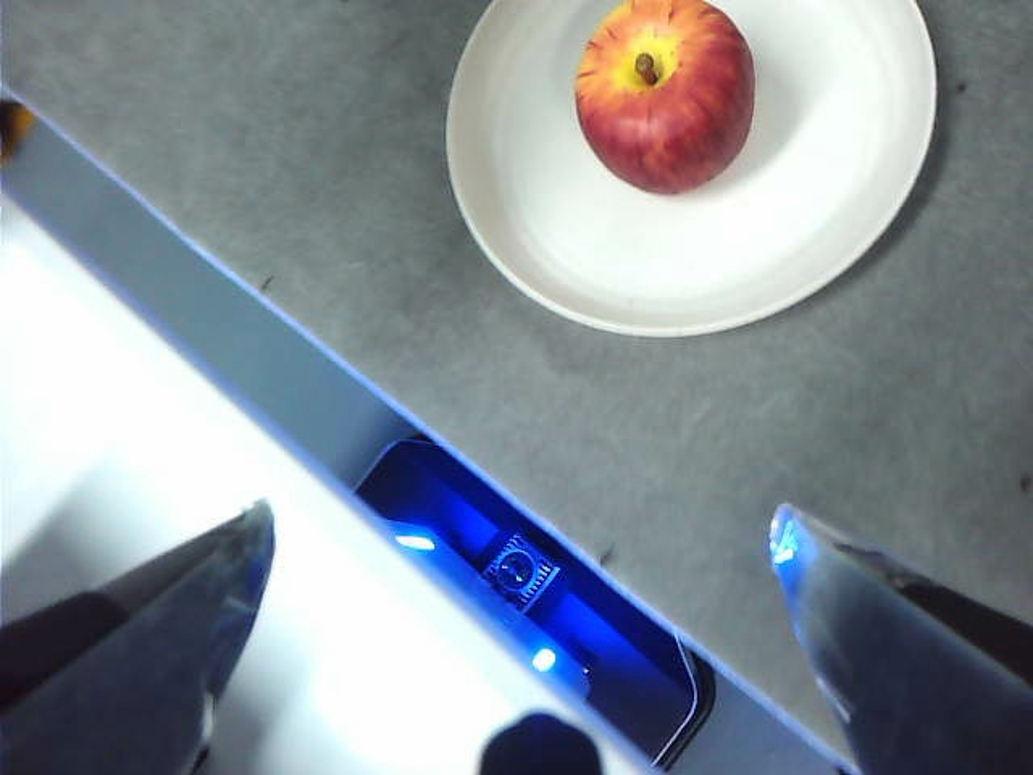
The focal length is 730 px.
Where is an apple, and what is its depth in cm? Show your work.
Pixel: (665, 73)
Opposite edges: (577, 96), (752, 96)
Size in the image = 752 − 577 = 175 px
Real size ≈ 6.6 cm
Depth = focal length × real size / size in the image = 730 × 6.6 / 175 = 27.5 cm
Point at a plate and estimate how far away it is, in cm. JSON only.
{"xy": [622, 259], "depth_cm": 32.6}
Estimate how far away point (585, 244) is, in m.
0.332
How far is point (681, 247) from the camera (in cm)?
32.0
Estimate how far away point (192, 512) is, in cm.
36.3
